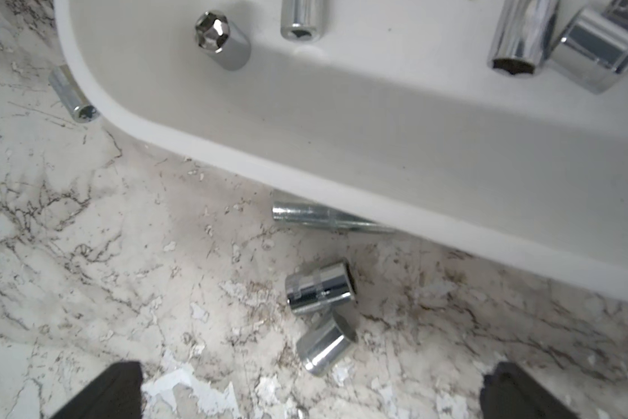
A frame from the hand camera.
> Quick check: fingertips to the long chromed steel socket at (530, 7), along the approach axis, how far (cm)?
7.9
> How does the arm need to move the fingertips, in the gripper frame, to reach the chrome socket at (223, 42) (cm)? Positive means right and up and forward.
(-3.2, 6.4, 9.3)
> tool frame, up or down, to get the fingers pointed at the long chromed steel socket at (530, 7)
up
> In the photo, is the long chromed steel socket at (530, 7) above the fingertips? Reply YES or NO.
YES
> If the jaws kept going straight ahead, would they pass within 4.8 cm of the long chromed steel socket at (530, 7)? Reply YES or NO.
NO
